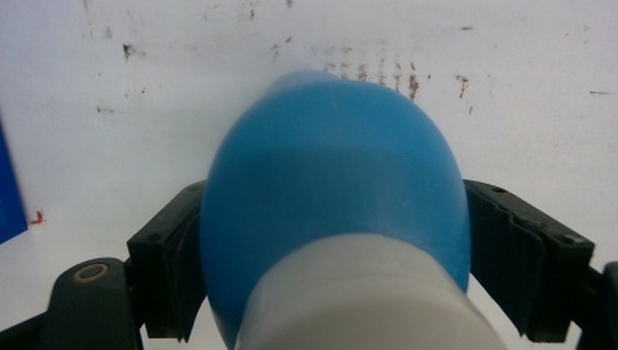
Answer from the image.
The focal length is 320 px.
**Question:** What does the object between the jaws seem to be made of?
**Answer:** It seems to be made of smooth plastic.

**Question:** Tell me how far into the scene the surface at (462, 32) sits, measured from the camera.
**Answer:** 0.199 m

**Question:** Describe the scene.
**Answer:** A rounded blue object with a pale, cylindrical top, which looks like a bottle, sits between two black gripper jaws. Behind it is a white surface with dark smudges and scuff marks. Part of something dark blue shows at the left edge.

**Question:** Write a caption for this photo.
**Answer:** A black gripper around a blue, bottle-like object with a pale top, over a scuffed white surface.

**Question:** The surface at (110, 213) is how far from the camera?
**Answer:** 0.222 m

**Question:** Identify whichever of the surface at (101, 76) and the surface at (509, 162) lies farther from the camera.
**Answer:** the surface at (509, 162)

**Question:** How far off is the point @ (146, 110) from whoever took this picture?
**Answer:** 0.203 m

